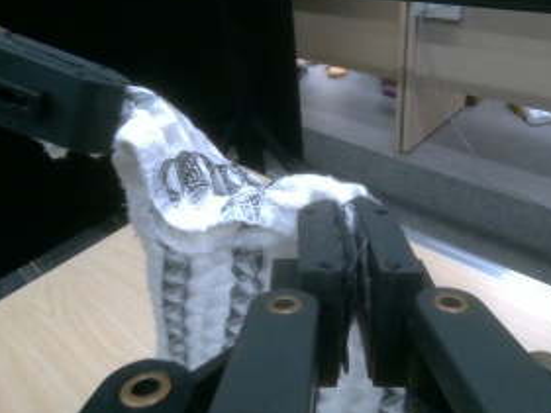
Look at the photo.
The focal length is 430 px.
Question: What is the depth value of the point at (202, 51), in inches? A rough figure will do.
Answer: 55 inches

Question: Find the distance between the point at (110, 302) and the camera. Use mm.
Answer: 520 millimetres

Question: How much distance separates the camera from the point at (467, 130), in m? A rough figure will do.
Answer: 1.87 metres

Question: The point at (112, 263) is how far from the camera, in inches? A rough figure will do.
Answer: 23 inches

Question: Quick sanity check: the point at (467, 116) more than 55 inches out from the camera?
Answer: yes

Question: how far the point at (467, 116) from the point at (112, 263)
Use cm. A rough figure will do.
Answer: 185 centimetres

